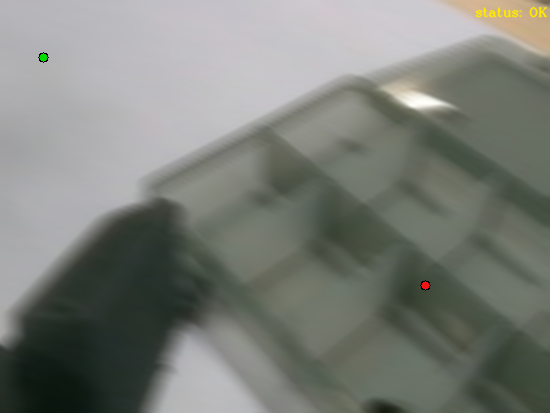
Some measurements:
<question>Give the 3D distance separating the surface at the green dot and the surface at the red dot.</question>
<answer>29.2 cm</answer>
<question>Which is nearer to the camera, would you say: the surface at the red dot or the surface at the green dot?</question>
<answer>the surface at the red dot</answer>
